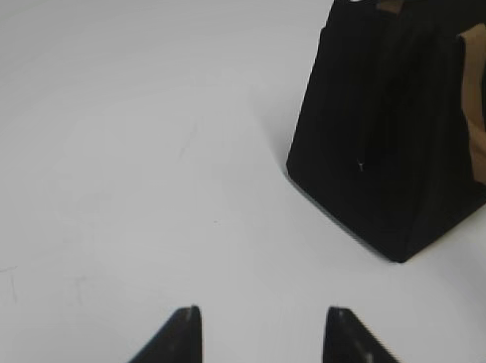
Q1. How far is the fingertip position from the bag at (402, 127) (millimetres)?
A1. 285

